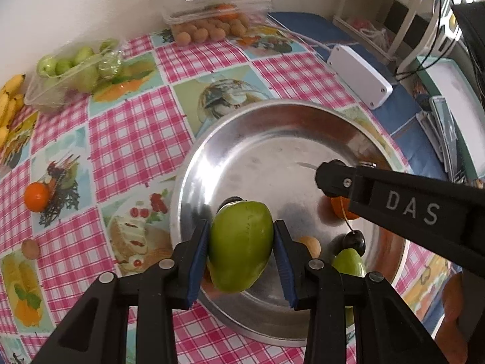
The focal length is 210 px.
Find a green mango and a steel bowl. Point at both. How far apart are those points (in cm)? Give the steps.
Green mango: at (240, 245), depth ≈ 9.8 cm
Steel bowl: at (268, 122), depth ≈ 21.2 cm
Difference across the image ≈ 9.3 cm
Depth difference = 21.2 − 9.8 = 11.4 cm
Straight-line distance = √(difference across the image² + depth difference²) = √(9.3² + 11.4²) = 14.7 cm
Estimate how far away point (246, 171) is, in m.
0.202
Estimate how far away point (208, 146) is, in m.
0.181
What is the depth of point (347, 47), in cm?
26.2
